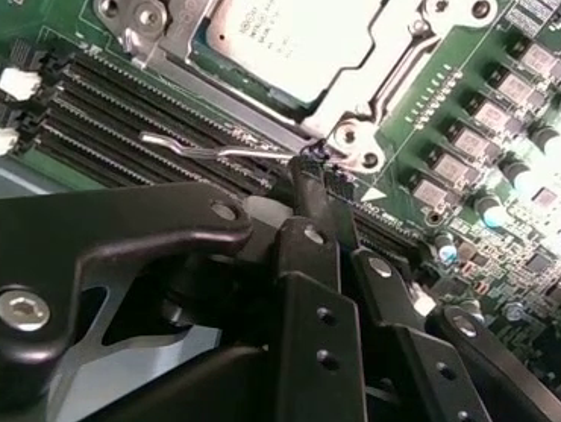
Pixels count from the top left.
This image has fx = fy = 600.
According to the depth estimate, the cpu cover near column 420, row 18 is 18 cm from the camera.
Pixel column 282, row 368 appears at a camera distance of 8 cm.
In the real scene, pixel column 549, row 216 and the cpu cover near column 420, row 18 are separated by 8 cm, point to point.
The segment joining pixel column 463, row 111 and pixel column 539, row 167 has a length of 3 cm.
